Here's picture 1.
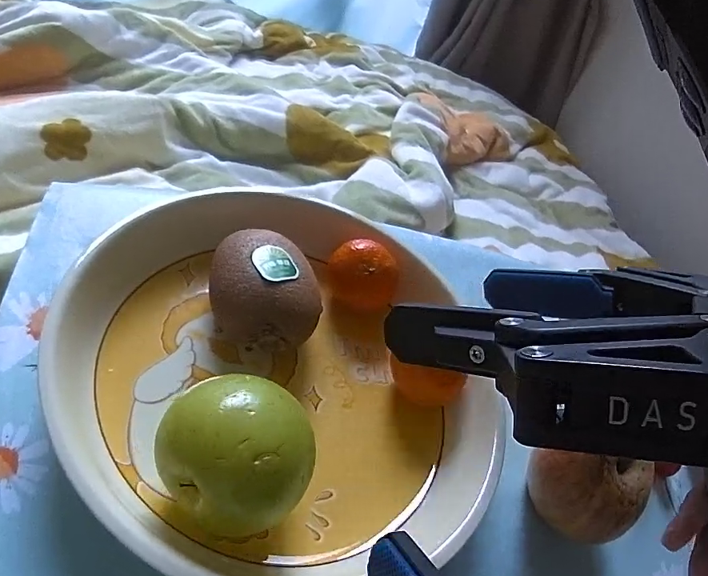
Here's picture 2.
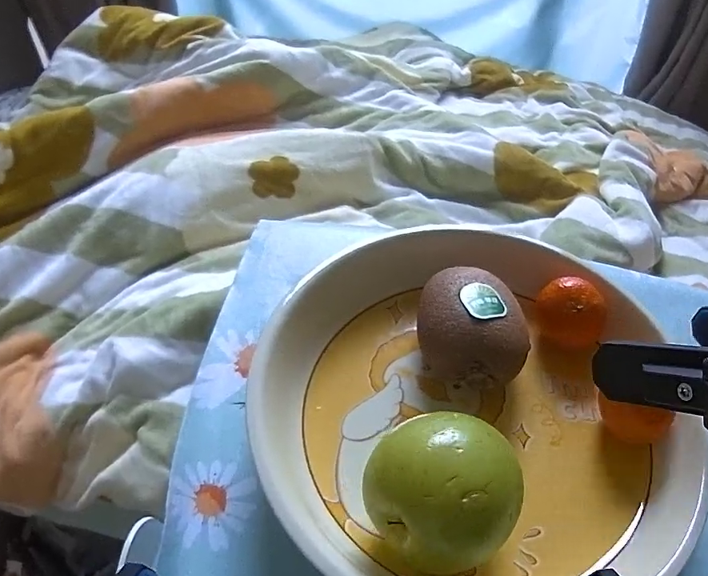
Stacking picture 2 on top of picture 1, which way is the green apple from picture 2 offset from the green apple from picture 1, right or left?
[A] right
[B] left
[A] right
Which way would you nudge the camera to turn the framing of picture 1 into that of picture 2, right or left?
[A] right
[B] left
[B] left
